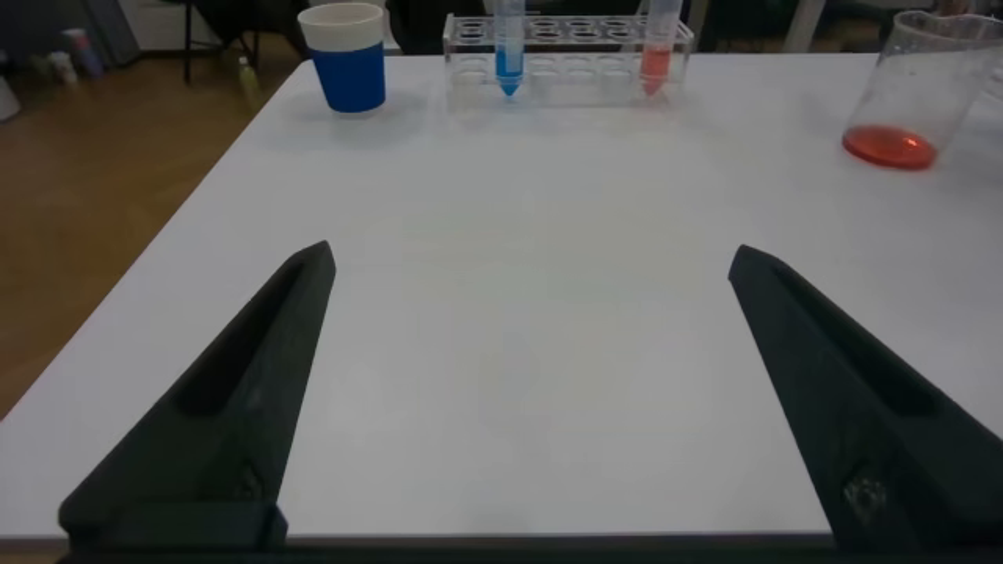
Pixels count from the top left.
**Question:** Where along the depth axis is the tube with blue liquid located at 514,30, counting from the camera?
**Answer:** Looks like 47.1 centimeters.

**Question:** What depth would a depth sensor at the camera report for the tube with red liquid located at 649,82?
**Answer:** Around 50.5 centimeters.

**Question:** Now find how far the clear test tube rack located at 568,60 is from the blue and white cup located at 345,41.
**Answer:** Looks like 25.3 centimeters.

